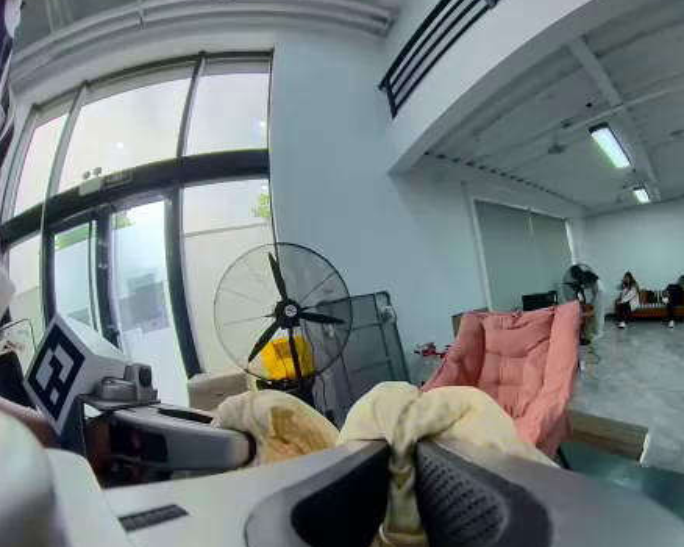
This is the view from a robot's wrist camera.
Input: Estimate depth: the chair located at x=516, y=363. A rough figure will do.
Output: 0.9 m.
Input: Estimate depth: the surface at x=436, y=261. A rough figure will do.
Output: 2.6 m.
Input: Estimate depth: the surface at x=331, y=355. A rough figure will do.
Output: 1.9 m.
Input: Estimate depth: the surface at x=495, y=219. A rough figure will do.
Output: 3.2 m.
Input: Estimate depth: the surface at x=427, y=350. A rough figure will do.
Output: 1.9 m.
